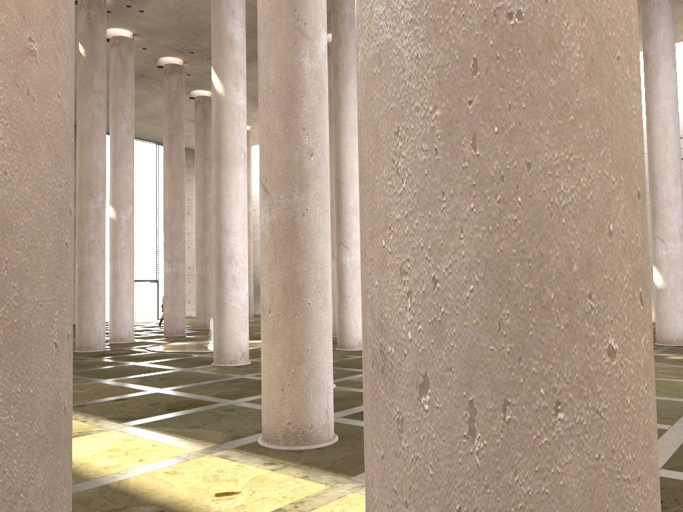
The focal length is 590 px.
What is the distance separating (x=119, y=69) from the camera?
1986 cm

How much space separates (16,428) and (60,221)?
2.47 ft

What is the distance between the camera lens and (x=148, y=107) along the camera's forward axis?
2843cm

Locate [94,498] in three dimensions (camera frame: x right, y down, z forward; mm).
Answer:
(-2011, 1973, 4814)

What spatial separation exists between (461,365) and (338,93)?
51.3ft

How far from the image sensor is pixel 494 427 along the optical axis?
134 centimetres

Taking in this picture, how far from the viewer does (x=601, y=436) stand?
4.40ft

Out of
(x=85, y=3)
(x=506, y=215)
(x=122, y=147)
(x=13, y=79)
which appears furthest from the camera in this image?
(x=122, y=147)

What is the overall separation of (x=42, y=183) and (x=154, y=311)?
33.9 meters

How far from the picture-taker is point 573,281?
1.34 metres

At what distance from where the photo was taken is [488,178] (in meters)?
1.37

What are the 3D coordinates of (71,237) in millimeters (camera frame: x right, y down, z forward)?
(-1072, -73, 2350)

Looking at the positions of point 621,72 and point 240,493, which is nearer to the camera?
point 621,72

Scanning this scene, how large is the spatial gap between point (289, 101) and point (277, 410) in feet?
10.9

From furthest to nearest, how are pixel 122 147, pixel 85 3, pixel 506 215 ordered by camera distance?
pixel 122 147, pixel 85 3, pixel 506 215

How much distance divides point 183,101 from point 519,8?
22908mm

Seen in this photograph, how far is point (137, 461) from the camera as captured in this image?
19.1ft

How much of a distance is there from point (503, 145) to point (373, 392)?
0.72m

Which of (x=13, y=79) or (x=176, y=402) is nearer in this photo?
(x=13, y=79)

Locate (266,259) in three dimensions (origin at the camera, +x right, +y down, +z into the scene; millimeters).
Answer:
(-816, 33, 6428)

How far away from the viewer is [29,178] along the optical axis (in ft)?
6.85

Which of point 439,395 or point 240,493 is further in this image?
point 240,493

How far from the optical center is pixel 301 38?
6.45 m
